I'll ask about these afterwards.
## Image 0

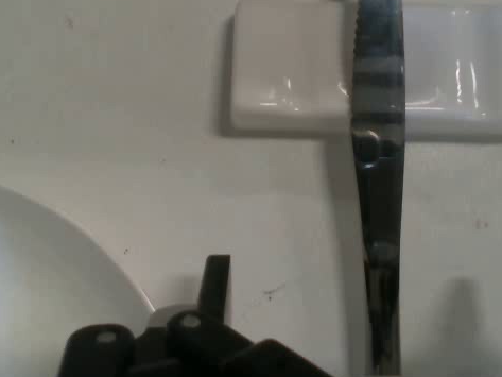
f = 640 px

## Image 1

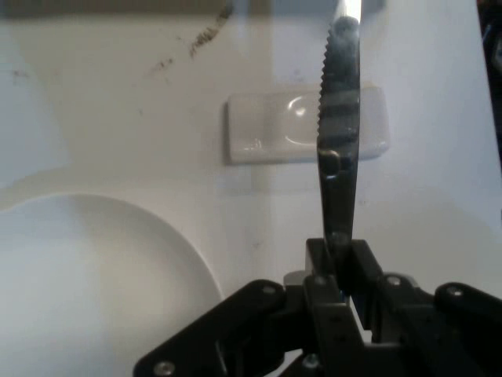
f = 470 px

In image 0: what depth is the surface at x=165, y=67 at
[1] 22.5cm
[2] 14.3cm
[1]
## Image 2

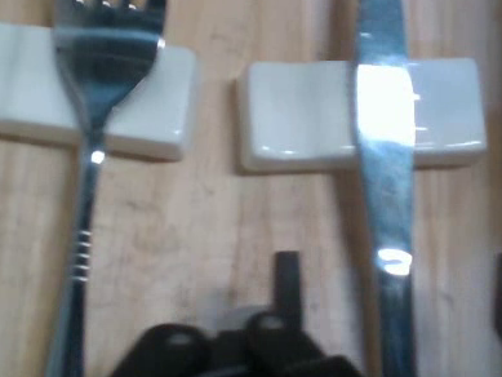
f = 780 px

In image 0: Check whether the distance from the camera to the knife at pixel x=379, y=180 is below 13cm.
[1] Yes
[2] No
[2]
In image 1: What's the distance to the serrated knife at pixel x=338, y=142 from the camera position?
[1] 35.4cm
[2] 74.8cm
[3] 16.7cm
[3]
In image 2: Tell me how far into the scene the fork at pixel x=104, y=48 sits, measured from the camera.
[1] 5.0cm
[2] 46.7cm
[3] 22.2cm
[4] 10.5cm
[3]
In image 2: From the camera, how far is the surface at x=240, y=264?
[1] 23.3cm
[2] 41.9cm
[1]
